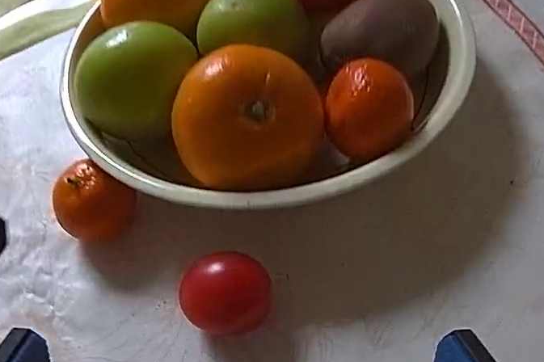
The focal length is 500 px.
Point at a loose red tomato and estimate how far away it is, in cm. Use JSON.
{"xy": [226, 292], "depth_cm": 17.0}
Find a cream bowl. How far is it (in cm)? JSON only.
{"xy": [436, 115], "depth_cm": 18.0}
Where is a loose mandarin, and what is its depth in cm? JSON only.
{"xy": [94, 201], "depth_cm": 19.5}
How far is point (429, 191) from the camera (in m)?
0.20
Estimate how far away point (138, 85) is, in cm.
19.6
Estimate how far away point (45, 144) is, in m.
0.25
